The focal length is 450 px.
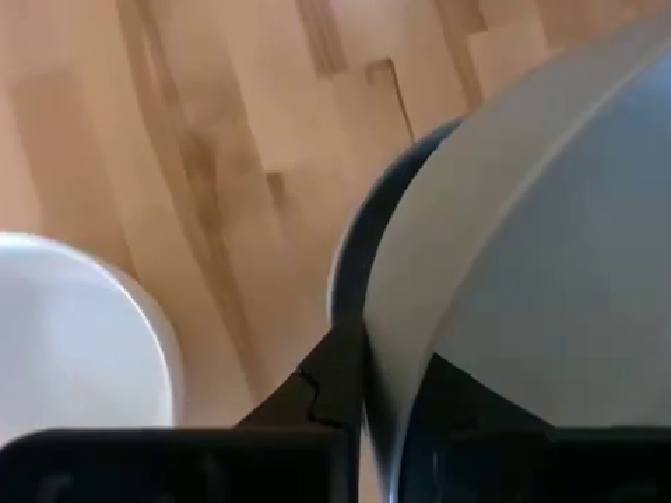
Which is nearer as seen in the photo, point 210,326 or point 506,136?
point 506,136

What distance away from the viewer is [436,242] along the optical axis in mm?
82

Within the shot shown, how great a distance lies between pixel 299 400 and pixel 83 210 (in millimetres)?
239

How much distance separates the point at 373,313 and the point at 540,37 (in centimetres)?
23.0

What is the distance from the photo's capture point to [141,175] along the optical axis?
9.98 inches

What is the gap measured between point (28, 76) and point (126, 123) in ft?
0.209

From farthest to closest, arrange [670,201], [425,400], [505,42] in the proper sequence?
[505,42]
[670,201]
[425,400]

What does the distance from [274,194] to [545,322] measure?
6.40 inches

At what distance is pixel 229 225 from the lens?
0.832ft

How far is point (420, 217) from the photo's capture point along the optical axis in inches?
3.70

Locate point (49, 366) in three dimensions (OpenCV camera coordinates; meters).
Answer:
(-0.165, 0.066, 0.254)

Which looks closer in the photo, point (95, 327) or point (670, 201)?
point (670, 201)

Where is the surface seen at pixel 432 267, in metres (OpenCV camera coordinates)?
(0.017, 0.003, 0.080)

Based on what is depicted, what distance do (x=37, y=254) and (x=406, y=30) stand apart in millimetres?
228

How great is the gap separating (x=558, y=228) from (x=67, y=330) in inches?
10.06

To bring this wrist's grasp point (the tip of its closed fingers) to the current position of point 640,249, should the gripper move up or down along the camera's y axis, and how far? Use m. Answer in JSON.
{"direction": "up", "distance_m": 0.021}

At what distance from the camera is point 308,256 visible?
0.831ft

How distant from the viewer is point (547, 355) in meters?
0.135

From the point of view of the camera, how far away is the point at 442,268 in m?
0.077

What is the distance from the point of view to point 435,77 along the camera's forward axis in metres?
0.253

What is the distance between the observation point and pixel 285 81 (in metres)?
0.253

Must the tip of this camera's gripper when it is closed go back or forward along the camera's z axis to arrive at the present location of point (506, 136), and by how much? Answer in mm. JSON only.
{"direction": "back", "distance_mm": 29}

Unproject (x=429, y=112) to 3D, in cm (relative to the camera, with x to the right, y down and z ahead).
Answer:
(5.2, -7.7, 25.3)

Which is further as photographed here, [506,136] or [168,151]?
[168,151]

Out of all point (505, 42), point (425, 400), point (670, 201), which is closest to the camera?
point (425, 400)

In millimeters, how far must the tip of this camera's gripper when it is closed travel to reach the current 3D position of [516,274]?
46

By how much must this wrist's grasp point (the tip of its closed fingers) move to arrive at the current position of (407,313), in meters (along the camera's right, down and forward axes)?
(0.006, -0.009, -0.028)
